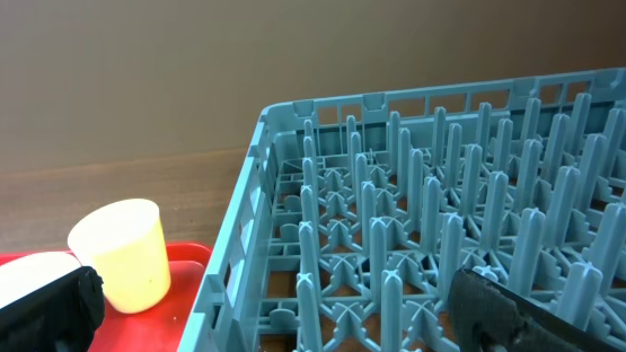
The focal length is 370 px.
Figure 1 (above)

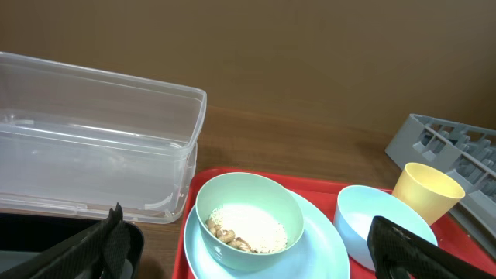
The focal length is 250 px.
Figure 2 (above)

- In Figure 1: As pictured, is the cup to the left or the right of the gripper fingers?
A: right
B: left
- B: left
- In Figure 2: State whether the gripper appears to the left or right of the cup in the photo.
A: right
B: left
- B: left
